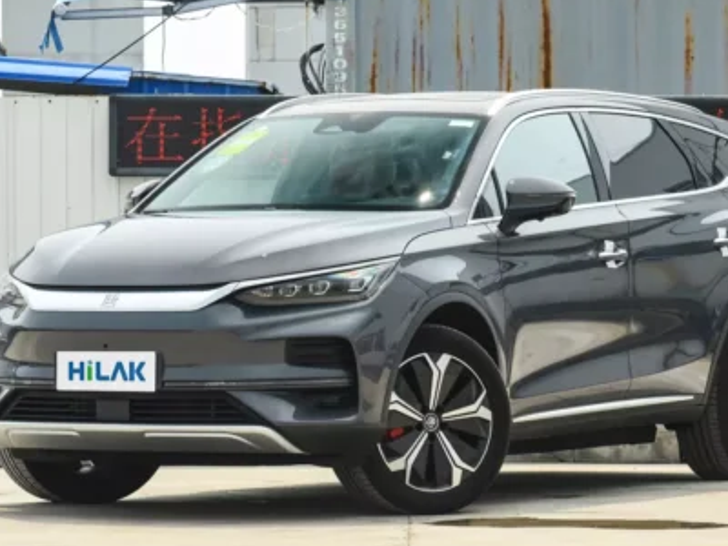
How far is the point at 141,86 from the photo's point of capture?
30223 mm

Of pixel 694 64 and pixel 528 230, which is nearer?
pixel 528 230

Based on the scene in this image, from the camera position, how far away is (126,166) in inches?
618

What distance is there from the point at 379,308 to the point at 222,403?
636 millimetres

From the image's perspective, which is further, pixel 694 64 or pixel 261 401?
pixel 694 64

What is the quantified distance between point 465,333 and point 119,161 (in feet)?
20.4

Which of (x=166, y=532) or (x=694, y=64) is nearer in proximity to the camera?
(x=166, y=532)

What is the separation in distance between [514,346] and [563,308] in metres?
0.42

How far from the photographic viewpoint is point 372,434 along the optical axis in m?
9.21

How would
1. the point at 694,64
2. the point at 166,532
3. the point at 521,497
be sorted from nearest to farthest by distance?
the point at 166,532
the point at 521,497
the point at 694,64

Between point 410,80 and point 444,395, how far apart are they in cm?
1156

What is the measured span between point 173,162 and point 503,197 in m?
5.74

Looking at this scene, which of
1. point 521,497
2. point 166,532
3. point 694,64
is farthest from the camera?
point 694,64

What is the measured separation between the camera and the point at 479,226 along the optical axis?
994 cm

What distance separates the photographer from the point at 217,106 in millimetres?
15630

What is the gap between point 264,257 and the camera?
9.18m

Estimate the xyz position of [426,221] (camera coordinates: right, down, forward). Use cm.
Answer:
(23, -19, 970)

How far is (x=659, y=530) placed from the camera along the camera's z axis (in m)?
8.97

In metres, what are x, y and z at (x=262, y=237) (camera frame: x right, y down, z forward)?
(-0.35, -0.12, 9.33)

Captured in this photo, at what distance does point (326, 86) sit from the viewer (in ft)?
68.6

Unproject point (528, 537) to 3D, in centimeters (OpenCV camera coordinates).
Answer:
(54, 86, 864)

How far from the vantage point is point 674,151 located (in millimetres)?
11663

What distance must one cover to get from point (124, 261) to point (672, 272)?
9.10 feet
